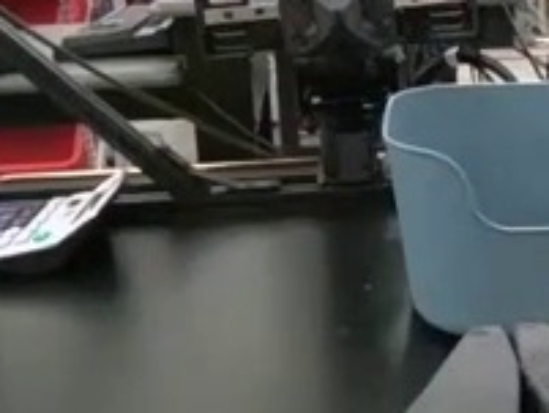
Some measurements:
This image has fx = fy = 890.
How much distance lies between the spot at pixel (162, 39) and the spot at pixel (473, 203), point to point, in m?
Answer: 0.862
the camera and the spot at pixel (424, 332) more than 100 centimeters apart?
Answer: no
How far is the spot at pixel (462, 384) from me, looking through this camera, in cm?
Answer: 8.3
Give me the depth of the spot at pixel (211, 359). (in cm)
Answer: 57.9
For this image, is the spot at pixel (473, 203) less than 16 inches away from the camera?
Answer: no
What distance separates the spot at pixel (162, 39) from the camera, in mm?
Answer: 1295
